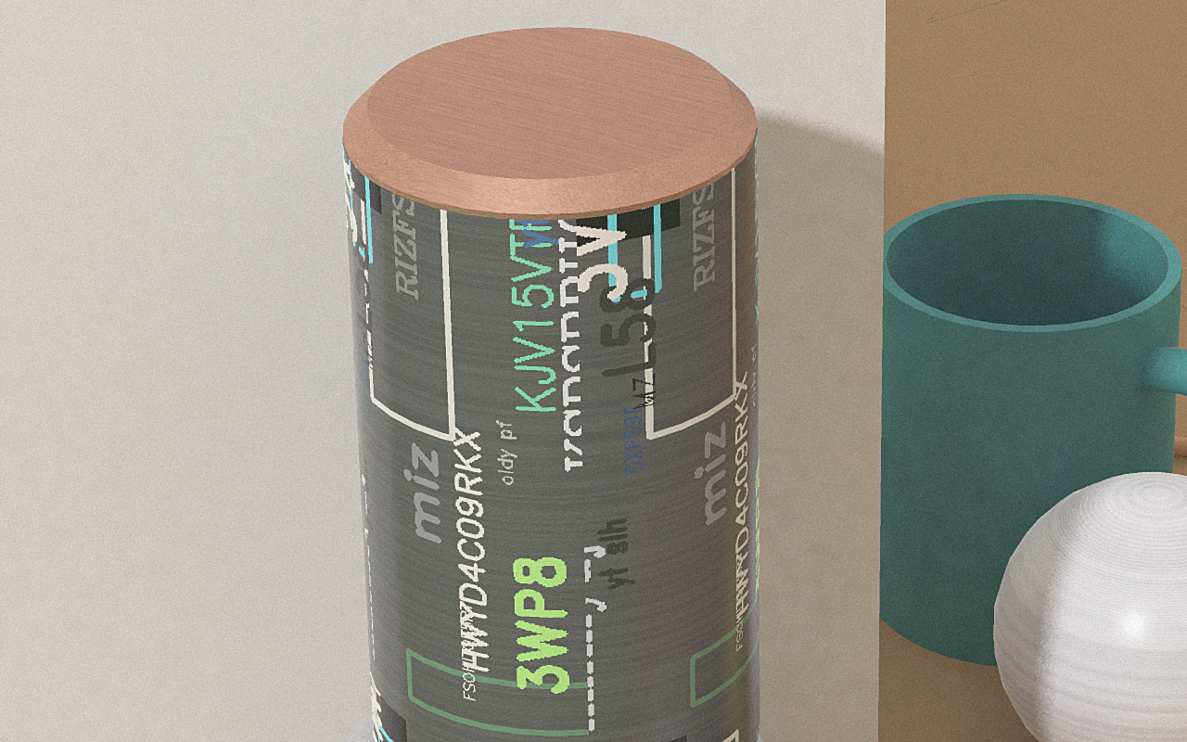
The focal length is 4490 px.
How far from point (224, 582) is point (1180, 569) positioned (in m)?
0.215

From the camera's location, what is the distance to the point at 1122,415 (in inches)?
38.40

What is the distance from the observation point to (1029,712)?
937mm

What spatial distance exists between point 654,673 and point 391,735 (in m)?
0.050

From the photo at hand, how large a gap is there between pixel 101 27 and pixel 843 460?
0.641ft

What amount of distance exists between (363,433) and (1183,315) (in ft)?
1.501

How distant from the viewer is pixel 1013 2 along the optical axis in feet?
4.352

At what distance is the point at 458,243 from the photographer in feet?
2.272

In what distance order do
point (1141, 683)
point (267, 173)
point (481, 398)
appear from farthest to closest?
point (1141, 683)
point (267, 173)
point (481, 398)

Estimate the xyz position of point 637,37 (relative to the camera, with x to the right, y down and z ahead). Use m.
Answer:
(0.007, -0.055, 0.735)

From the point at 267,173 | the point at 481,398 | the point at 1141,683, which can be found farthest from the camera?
the point at 1141,683

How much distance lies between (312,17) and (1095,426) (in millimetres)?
266

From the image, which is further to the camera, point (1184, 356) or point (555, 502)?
point (1184, 356)

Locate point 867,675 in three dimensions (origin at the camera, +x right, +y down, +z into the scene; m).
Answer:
(0.055, 0.061, 0.902)

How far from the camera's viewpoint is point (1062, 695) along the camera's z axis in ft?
3.035

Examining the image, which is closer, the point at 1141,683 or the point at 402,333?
the point at 402,333

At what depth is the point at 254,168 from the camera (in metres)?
0.777

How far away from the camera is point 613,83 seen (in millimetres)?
719

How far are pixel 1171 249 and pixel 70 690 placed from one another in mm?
304

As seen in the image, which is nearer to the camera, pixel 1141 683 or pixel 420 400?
pixel 420 400

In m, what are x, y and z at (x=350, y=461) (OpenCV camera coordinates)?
(-0.044, 0.016, 0.814)

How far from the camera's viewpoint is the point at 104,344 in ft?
2.546

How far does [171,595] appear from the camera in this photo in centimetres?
80.5
